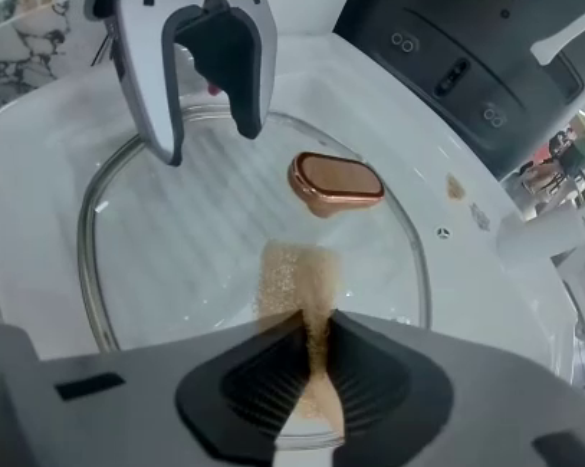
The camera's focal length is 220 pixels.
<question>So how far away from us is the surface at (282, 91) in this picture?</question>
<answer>0.250 metres</answer>
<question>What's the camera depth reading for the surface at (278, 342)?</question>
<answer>0.085 metres</answer>
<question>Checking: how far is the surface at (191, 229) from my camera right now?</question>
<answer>0.164 metres</answer>
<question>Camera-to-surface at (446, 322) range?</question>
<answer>0.230 metres</answer>
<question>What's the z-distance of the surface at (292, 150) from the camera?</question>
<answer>0.240 metres</answer>
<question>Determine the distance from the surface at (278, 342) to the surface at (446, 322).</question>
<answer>0.258 metres</answer>
